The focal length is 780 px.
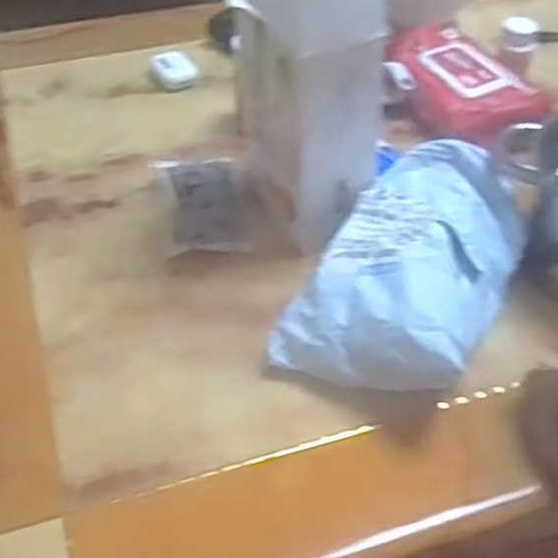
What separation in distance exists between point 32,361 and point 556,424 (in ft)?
1.347

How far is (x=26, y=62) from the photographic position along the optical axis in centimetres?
95.0

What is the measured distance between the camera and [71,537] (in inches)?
20.39

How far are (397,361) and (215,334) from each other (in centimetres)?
16.9

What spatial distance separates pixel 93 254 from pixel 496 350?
0.363m

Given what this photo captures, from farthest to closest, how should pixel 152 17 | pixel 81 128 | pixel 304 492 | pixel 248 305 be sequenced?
pixel 152 17 > pixel 81 128 > pixel 248 305 > pixel 304 492

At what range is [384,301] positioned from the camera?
0.564 m

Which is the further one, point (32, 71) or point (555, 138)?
point (32, 71)

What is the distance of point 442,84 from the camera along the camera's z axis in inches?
32.11

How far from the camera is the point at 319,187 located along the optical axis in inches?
26.49

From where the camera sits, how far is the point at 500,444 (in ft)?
1.857

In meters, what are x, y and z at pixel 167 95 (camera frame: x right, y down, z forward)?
(-0.124, -0.204, 0.886)

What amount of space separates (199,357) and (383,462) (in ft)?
0.566

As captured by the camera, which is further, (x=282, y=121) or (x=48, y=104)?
(x=48, y=104)

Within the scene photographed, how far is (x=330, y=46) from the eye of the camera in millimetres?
574

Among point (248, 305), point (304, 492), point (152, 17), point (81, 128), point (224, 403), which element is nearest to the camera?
point (304, 492)

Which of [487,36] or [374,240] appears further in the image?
[487,36]

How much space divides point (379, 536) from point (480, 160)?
1.076ft

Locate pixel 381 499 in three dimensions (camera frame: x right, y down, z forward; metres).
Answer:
(0.072, 0.155, 0.539)

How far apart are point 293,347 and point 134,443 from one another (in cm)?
13.8

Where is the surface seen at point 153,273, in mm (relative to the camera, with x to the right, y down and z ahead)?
(-110, -4, 691)

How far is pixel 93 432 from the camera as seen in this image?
569 millimetres

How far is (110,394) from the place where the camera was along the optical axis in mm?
594
